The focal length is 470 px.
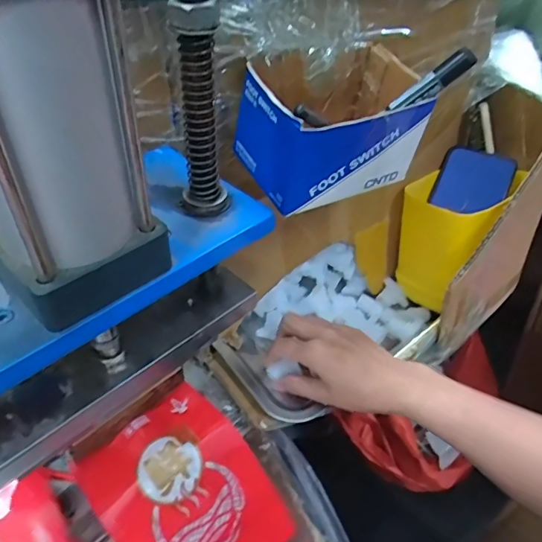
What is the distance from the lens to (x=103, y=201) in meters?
0.226

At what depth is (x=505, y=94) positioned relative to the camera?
20.46 inches

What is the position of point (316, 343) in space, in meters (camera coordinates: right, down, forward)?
(0.040, 0.064, 0.416)

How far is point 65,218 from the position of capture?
21.5 cm

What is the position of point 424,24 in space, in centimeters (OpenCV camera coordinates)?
(14.5, -23.2, 44.2)

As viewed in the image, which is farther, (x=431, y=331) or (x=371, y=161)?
(x=431, y=331)

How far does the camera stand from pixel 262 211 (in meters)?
0.311

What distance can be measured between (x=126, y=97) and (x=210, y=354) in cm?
33.7

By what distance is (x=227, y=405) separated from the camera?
46.6 centimetres

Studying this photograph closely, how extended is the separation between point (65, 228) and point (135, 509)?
232 mm

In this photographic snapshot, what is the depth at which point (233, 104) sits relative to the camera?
1.181 ft

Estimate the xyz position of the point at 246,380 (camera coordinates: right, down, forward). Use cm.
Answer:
(-2.5, 10.8, 46.4)

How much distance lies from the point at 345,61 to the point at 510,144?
10.53 inches

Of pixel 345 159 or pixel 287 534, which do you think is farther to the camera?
pixel 287 534

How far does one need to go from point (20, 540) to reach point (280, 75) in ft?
1.275

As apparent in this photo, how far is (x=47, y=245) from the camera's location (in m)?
0.213

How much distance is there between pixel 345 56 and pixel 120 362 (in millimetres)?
286

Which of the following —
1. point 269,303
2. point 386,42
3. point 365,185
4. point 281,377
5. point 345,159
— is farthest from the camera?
point 269,303

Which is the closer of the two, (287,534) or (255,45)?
(255,45)

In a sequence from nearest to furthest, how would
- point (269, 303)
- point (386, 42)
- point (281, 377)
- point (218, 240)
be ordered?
point (218, 240) → point (386, 42) → point (281, 377) → point (269, 303)

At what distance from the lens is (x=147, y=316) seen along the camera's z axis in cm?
35.0

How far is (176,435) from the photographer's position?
1.245ft

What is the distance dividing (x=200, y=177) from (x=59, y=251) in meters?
0.107
